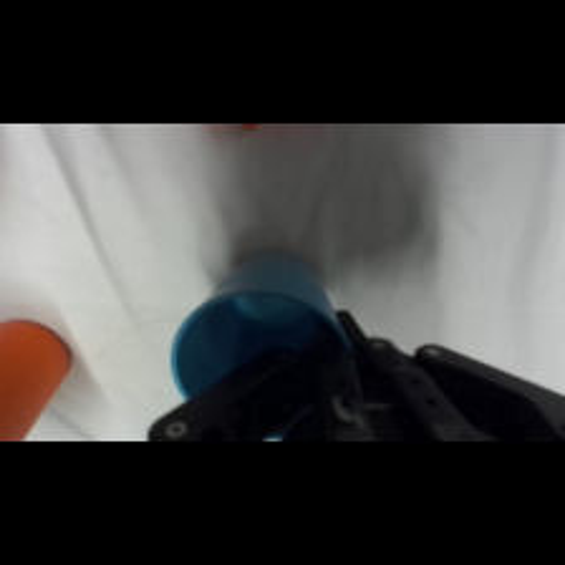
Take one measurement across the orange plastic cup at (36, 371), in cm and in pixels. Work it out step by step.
True span ≈ 6.3 cm
Opposite edges: (36, 324), (36, 419)
Span in the image = 419 - 324 = 95 px
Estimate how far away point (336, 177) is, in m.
0.178
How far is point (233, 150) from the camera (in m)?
0.172
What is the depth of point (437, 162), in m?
0.175
